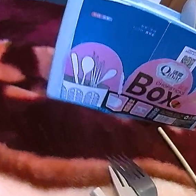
1. From where the camera stands, is the utensil box at pixel x=144, y=67 or the surface at x=12, y=181 closer?
surface at x=12, y=181
2. Measure how far the utensil box at pixel x=144, y=67 and the surface at x=12, y=181 are from each other. (in cm) A rough figure will do.
14
3. If I'm looking through this camera, how far away is the surface at x=184, y=152, in cm? A rough figure will do.
21
4. Is the surface at x=149, y=34 less than 20 cm from the camera?
Yes
5. Is the surface at x=49, y=31 at a shallower depth than the surface at x=157, y=82?
No
6. what is distance of the surface at x=169, y=1 to the camera
(in cm) A rough figure will do.
126
7. What's the spatial distance between the surface at x=77, y=29 and the surface at x=169, y=1, in cm? A rough figure will do.
132
8. I want to know how far the surface at x=77, y=29 is from the camera. (in cm) A rough figure will do.
17
